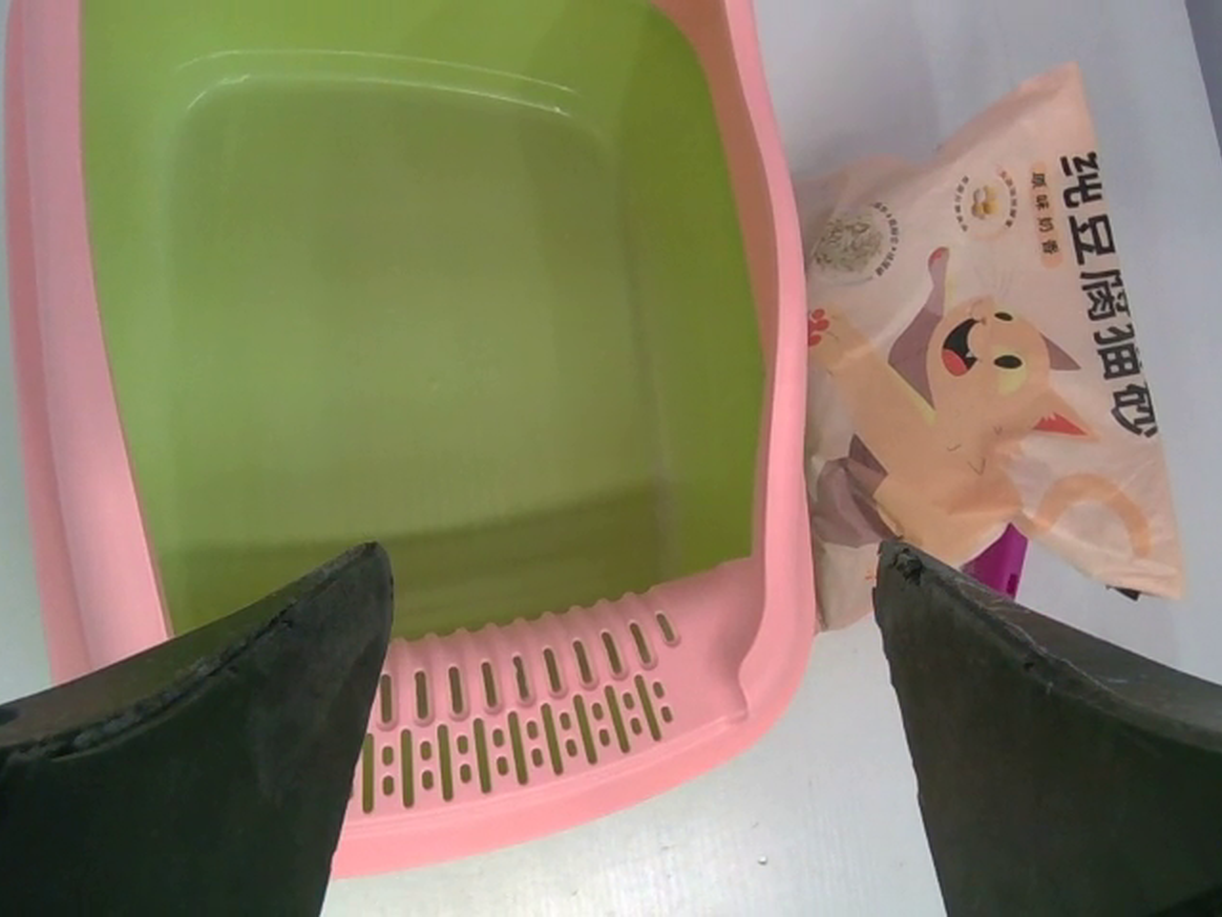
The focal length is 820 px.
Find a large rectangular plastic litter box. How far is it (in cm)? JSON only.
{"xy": [407, 285], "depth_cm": 40.0}
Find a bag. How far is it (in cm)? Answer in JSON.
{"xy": [982, 396], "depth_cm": 41.9}
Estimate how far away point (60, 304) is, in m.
0.222
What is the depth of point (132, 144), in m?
0.361
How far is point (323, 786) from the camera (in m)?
0.117
